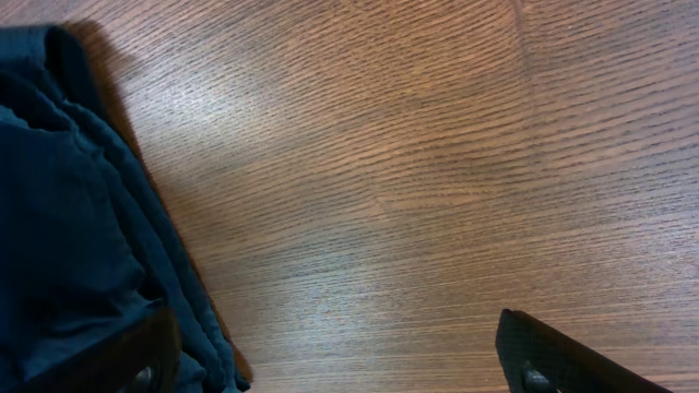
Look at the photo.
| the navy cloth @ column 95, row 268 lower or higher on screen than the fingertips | higher |
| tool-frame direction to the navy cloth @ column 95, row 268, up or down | down |
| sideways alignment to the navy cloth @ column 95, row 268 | 15.3 centimeters left |
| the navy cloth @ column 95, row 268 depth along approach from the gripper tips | 10.3 centimeters |
